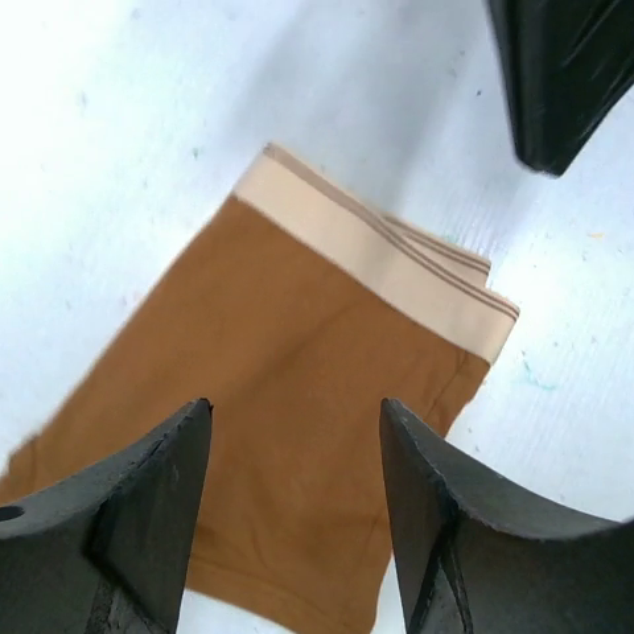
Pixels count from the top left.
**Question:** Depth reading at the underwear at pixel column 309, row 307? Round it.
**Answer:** 11 in

